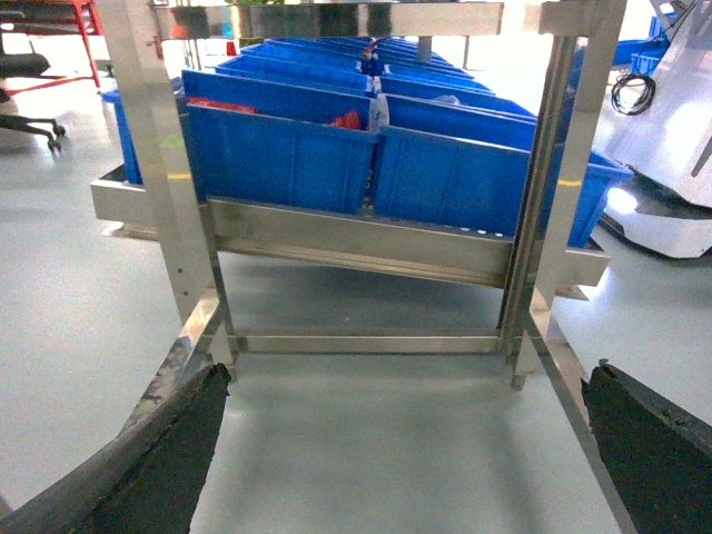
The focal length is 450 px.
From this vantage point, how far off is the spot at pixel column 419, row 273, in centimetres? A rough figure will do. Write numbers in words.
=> eighty-nine centimetres
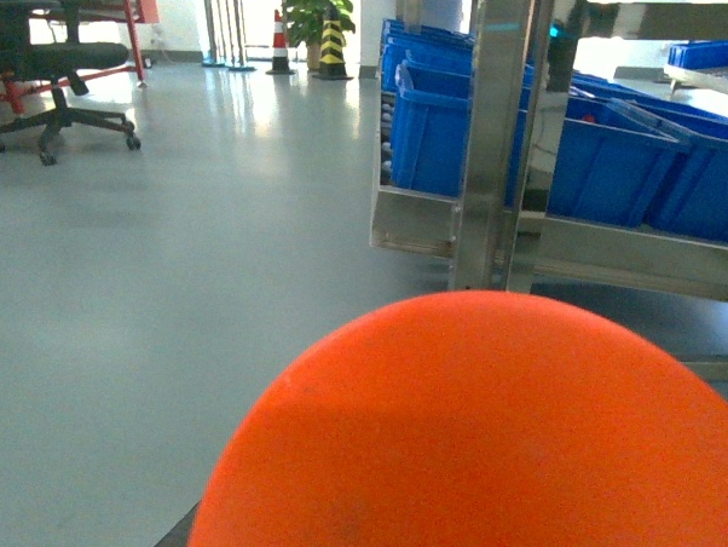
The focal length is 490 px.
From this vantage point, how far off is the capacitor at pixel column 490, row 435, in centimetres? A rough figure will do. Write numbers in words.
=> seven centimetres
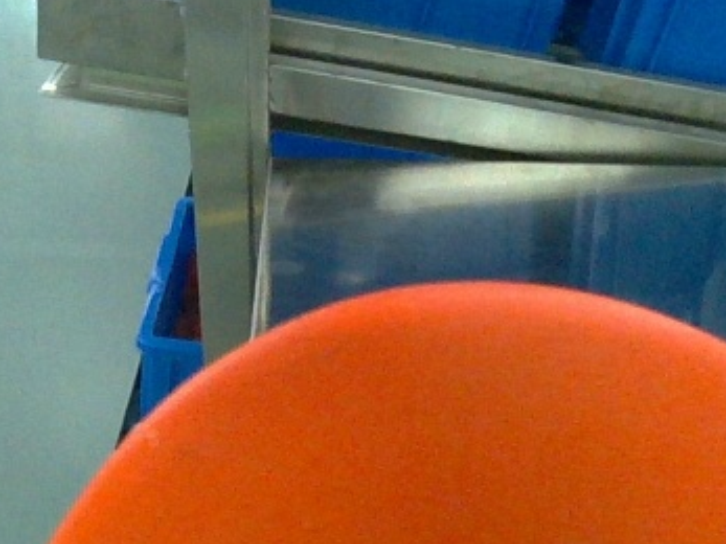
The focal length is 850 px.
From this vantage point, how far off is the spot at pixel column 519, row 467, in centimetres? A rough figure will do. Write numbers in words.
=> seven centimetres
